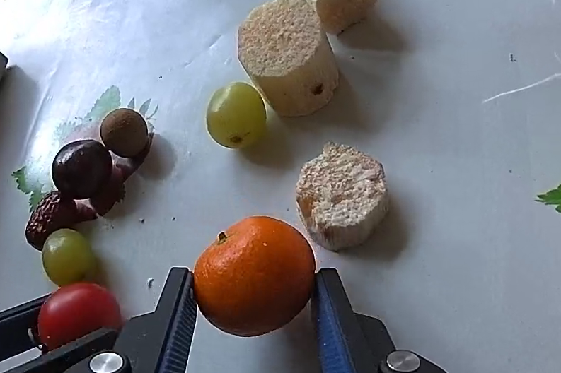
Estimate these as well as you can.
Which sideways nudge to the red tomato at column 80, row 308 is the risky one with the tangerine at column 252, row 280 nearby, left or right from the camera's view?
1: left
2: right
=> 2
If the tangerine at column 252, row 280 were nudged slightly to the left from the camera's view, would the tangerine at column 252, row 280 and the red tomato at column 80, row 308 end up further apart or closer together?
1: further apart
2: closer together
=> 2
